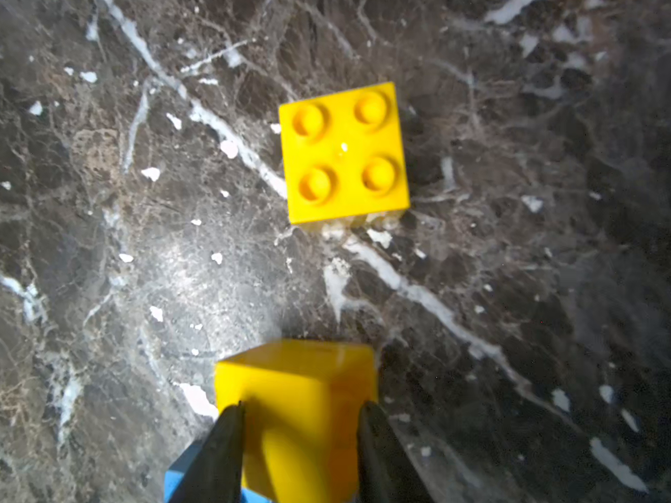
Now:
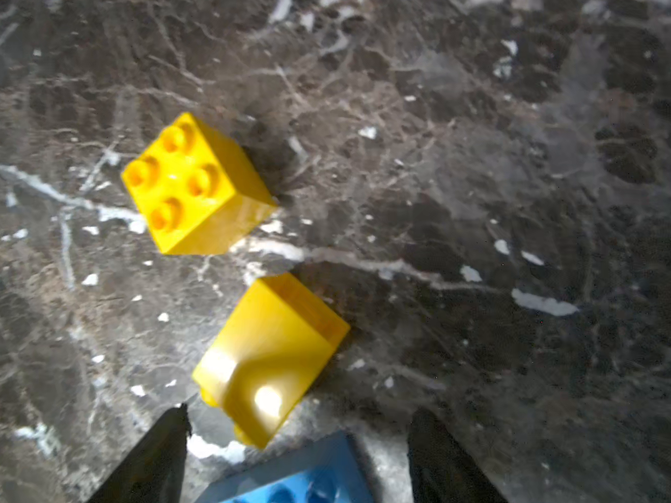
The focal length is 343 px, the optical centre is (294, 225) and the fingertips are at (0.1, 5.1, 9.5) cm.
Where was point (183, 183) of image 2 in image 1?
[355, 163]
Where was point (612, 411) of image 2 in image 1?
out of view
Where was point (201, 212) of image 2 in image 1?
[359, 205]
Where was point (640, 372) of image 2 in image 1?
out of view
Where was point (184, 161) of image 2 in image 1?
[365, 138]
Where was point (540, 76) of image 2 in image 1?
out of view
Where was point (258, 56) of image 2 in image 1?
[453, 48]
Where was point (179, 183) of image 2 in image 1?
[349, 160]
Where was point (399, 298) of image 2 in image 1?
[477, 381]
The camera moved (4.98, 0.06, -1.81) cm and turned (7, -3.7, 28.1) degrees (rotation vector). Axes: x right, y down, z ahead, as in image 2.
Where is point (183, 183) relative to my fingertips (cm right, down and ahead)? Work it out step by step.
Match in image 1: (355, 163)
Lens distortion: small
Corrected for the turn = (355, 163) rotated by (-7, 3.7, -28.1) degrees = (350, 177)
Disparity in x = 350 - 183 = 167 px
Pixels from centre = 350 - 294 = 56 px
Depth = (focal length · move right - pixels from centre · move ahead) / disparity = (343 · 4.98 - 56 · (-1.81)) / 167 = (1708.14 - (-101.36)) / 167 = 1809.5 / 167 = 10.8 cm
Right of the camera = (x - centre x) · depth / focal length = (183 - 294) · 10.8 / 343 = -3.5 cm
Down from the camera = (y - centre y) · depth / focal length = (183 - 225) · 10.8 / 343 = -1.3 cm
Offset = (right, down, depth) - fingertips = (-3.5, -1.3, 10.8) - (0.1, 5.1, 9.5) = (-3.6, -6.4, 1.3) cm
If I closed now, would that point be between the fingertips? no
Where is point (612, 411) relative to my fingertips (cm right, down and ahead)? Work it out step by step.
Match in image 1: out of view, so can't triangulate
Depth by eye ≈ 10.4 cm
Right of the camera ≈ 9.7 cm
Down from the camera ≈ 5.3 cm
Offset = (right, down, depth) - fingertips = (9.7, 5.3, 10.4) - (0.1, 5.1, 9.5) = (9.6, 0.2, 0.9) cm
If I closed now, would that point be between the fingertips? no
